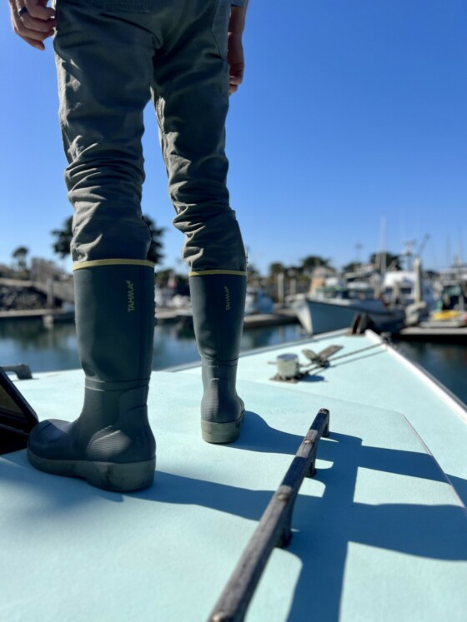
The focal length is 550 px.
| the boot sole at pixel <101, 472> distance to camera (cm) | 96.3 |
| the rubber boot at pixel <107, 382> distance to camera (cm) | 96.0 |
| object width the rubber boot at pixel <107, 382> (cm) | 10.8 |
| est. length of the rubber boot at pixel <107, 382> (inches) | 15.5 |
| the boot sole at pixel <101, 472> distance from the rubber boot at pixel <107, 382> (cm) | 15.8 |
